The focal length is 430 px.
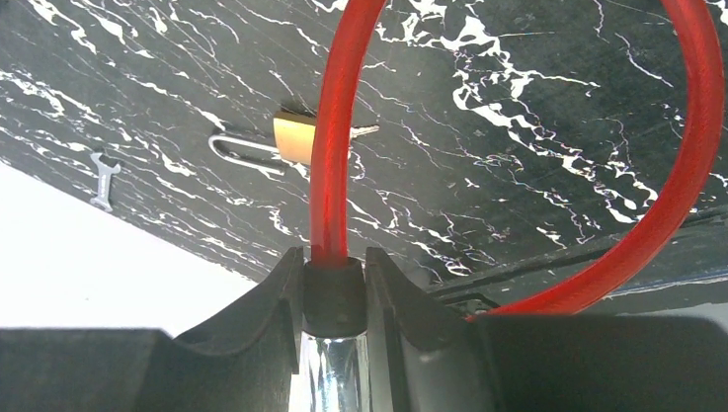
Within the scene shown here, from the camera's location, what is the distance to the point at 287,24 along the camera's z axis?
0.291m

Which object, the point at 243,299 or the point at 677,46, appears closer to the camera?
the point at 243,299

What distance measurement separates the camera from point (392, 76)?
30.8cm

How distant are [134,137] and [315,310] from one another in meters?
0.417

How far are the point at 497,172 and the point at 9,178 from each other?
716 mm

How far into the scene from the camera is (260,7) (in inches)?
11.22

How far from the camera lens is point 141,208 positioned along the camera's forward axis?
617 millimetres

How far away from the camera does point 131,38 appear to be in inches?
13.24

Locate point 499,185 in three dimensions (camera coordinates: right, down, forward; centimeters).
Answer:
(11.7, -1.8, 37.9)

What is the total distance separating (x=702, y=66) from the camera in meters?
0.193

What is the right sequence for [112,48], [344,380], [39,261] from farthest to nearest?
[39,261] > [112,48] > [344,380]

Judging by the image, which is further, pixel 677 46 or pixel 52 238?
pixel 52 238

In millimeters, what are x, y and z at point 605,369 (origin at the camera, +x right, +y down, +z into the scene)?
(18, 12, 33)

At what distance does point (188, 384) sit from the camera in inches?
1.66

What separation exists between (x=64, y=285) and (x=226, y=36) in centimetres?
56.5

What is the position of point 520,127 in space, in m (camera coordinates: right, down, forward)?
(0.114, -0.058, 0.320)

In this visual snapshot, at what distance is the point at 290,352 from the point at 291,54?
26.1 cm

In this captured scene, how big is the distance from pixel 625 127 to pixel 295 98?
0.797ft

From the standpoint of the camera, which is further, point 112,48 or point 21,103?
point 21,103

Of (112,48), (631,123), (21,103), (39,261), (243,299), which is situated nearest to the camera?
(243,299)

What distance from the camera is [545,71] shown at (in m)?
0.276

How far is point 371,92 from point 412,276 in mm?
313

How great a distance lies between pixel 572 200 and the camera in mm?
372
